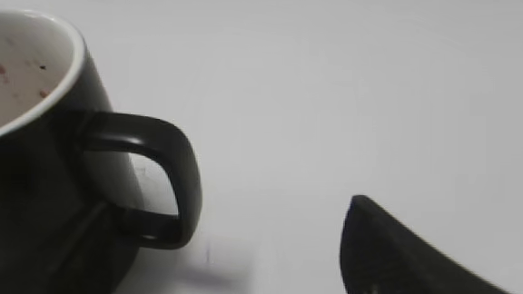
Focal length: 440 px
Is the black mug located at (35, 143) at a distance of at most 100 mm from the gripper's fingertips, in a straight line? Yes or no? Yes.
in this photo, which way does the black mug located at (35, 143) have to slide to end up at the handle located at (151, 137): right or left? Right.
